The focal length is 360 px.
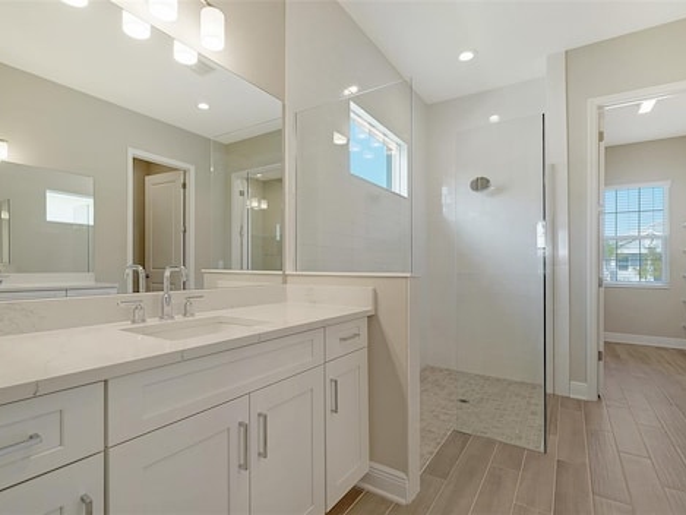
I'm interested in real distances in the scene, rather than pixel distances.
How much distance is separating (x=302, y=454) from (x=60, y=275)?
1.05 m

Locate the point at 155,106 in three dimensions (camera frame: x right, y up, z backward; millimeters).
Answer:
(-801, 643, -1487)

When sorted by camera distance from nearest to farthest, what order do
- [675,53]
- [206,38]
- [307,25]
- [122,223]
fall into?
1. [122,223]
2. [206,38]
3. [307,25]
4. [675,53]

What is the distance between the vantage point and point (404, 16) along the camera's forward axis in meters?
2.69

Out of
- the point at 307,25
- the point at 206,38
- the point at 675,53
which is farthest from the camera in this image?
the point at 675,53

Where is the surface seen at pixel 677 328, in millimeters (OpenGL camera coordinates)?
(4224, -902, -4979)

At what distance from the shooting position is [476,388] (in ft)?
9.31

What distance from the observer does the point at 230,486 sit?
1.04 meters

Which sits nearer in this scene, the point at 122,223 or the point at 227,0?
the point at 122,223

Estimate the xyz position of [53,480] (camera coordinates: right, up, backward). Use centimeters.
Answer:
(-57, -43, -67)

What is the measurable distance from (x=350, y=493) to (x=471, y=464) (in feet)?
2.36

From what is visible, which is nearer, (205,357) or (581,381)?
(205,357)

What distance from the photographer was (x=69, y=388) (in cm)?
69

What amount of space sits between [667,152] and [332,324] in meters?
5.88

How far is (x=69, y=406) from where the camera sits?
69 cm

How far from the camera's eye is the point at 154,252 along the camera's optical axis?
4.84ft

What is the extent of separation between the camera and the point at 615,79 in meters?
3.08

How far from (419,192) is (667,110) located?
293 cm

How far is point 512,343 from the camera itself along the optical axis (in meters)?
2.78

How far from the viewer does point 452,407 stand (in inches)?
109

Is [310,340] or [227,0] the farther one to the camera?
[227,0]

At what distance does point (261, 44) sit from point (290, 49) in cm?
27

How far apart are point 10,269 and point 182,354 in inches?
25.7
